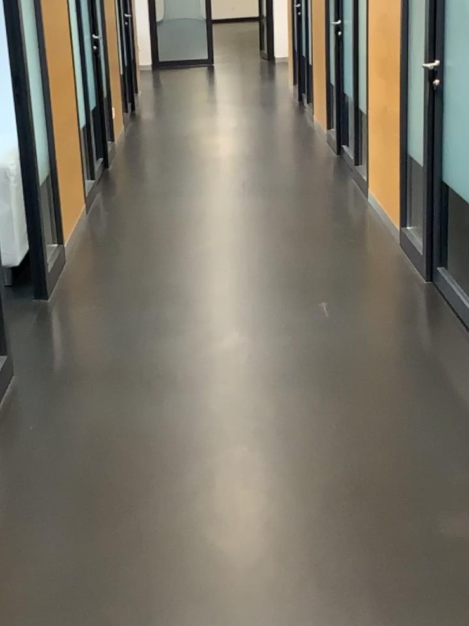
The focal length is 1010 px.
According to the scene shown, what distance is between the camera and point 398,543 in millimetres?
2738

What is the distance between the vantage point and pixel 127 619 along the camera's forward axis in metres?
2.47

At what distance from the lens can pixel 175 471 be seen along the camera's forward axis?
10.4 ft

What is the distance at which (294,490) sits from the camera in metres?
3.02

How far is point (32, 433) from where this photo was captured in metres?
3.43

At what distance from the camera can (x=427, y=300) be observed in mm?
4514

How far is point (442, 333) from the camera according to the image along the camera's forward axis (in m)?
4.13

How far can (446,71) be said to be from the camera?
13.4ft

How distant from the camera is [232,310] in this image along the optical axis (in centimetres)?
451

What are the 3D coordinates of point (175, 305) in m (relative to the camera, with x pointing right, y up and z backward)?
(-0.27, 0.04, -4.59)
